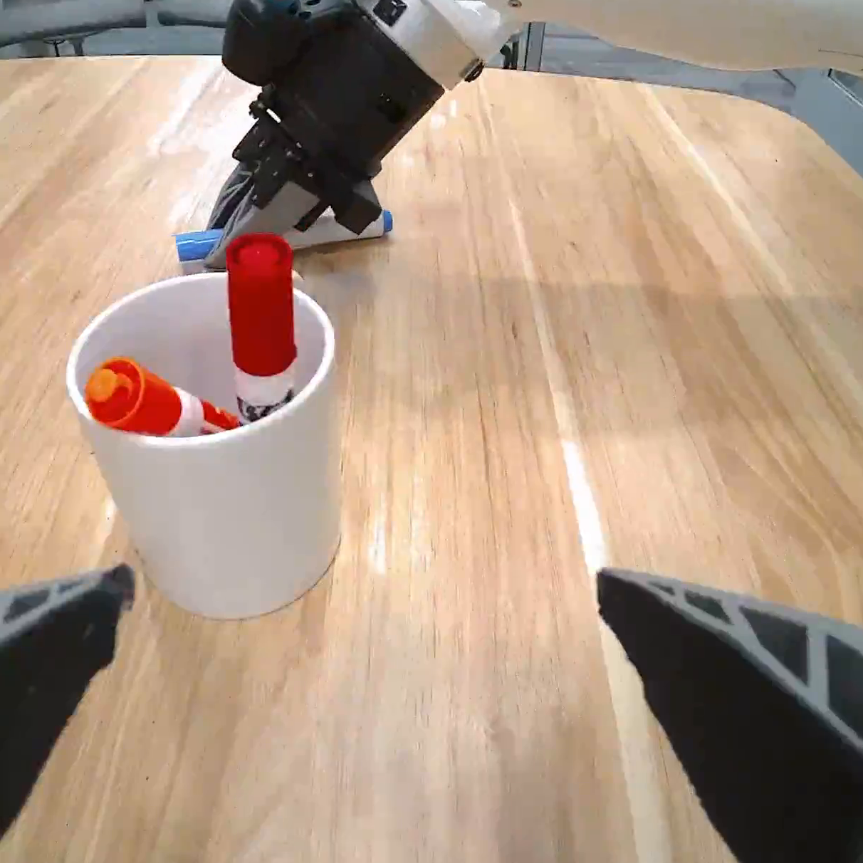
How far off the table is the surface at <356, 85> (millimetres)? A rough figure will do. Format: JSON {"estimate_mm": 115}
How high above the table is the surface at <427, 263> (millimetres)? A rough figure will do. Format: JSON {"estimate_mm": 0}
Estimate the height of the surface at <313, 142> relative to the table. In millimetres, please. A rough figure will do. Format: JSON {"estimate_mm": 88}
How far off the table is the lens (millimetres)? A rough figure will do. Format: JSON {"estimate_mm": 232}
